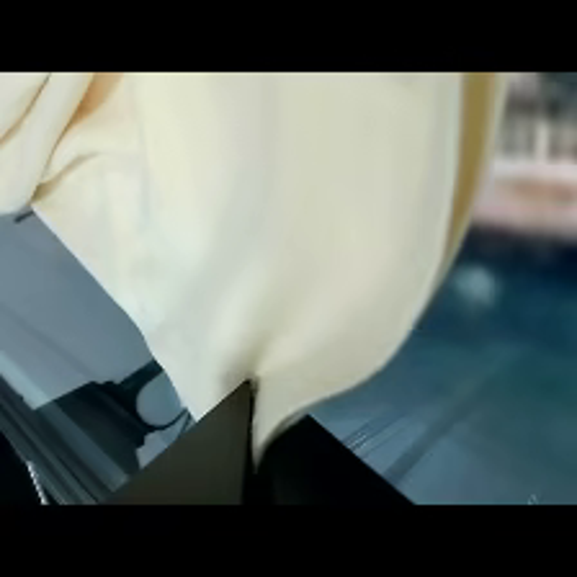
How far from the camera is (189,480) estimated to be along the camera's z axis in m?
0.13

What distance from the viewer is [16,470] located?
585 millimetres

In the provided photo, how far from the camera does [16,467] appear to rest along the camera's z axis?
586 millimetres

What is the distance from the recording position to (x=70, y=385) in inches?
18.45

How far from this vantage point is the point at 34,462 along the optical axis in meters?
0.56

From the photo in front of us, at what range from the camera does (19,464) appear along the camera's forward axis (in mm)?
585

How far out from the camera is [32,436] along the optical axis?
58.1 cm

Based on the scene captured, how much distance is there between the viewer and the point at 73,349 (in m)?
0.44
